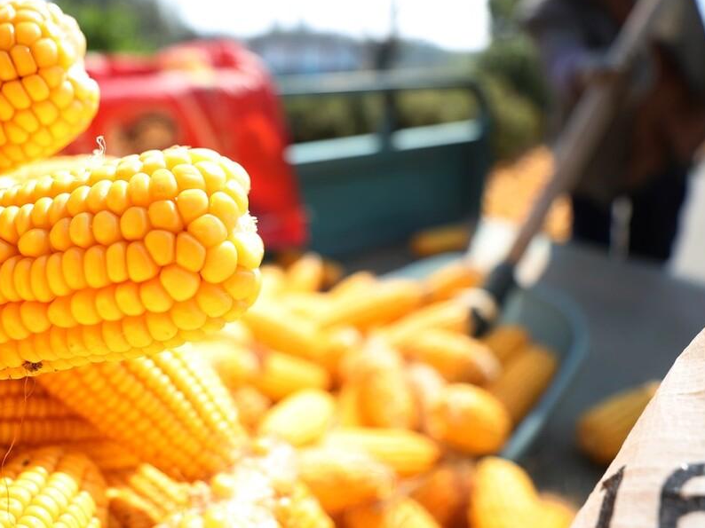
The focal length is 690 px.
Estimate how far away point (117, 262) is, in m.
0.151
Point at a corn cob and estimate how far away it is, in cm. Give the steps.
Pixel: (157, 409)
Endpoints: (44, 374), (244, 438)
Size in the image = sqrt((244 - 44)^2 + (438 - 374)^2) = 210 px
Actual size ≈ 6.5 cm
Depth = focal length * actual size / size in the image = 690 * 6.5 / 210 = 21.4 cm
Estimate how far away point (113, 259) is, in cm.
15.1
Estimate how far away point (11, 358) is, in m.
0.164
